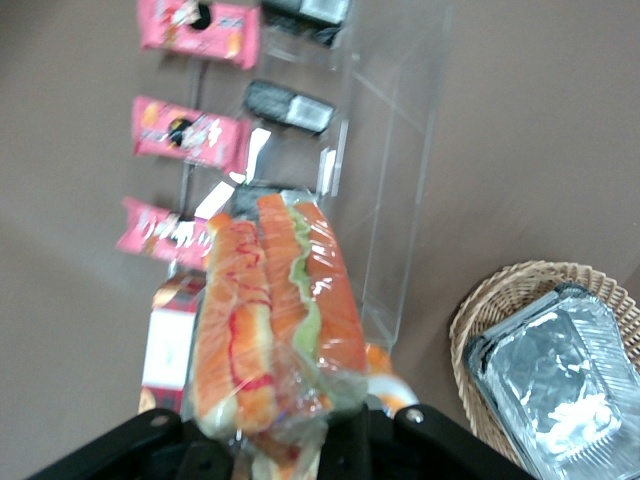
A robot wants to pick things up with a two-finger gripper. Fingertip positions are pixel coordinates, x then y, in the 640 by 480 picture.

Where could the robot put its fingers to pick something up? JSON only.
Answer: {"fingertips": [[283, 142], [298, 87]]}

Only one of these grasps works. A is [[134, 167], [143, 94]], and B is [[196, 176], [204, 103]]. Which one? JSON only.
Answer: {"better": "B", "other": "off_balance"}

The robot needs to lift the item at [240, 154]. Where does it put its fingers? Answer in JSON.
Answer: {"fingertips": [[192, 170], [202, 107]]}

